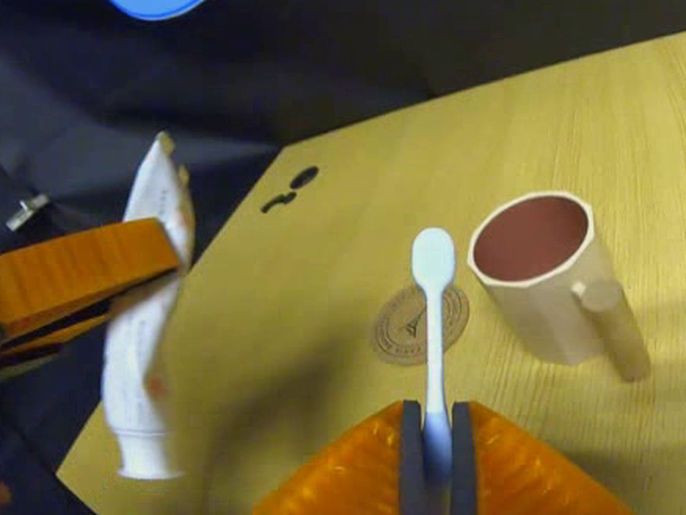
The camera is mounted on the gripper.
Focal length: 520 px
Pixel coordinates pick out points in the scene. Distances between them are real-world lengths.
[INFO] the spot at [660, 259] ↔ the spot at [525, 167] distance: 20.3 cm
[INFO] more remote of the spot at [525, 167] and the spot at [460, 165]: the spot at [460, 165]
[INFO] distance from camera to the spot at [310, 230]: 63.4 cm
